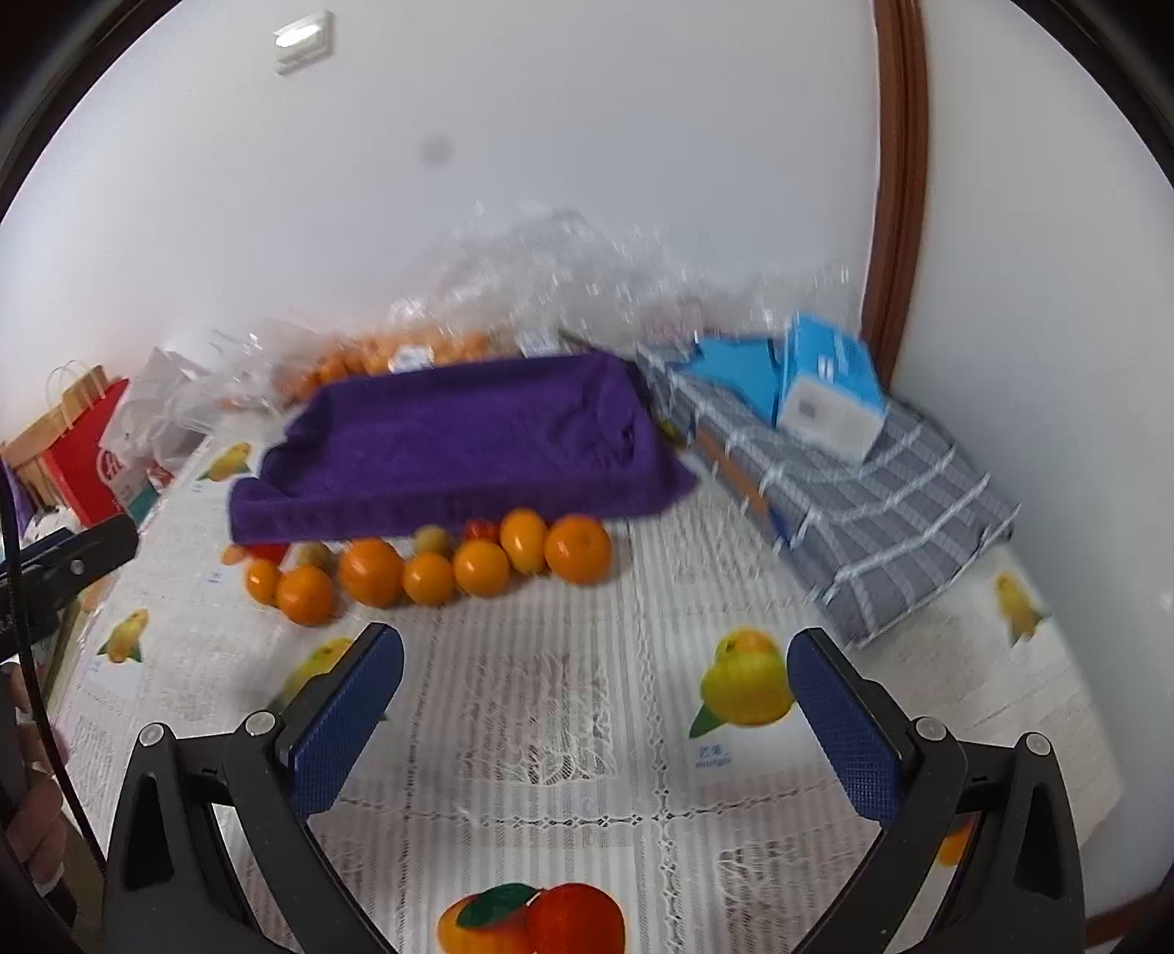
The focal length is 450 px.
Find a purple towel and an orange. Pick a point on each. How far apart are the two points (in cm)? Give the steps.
Purple towel: at (393, 455), depth ≈ 38.1 cm
Orange: at (577, 541), depth ≈ 26.9 cm
Gap in the image plane ≈ 18.4 cm
Depth gap = 38.1 − 26.9 = 11.2 cm
Total distance = √(gap in the image plane² + depth gap²) = √(18.4² + 11.2²) = 21.5 cm
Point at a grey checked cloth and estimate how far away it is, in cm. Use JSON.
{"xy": [878, 534], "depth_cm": 26.8}
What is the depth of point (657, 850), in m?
0.157
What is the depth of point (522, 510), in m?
0.305
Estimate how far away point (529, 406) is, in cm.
43.1
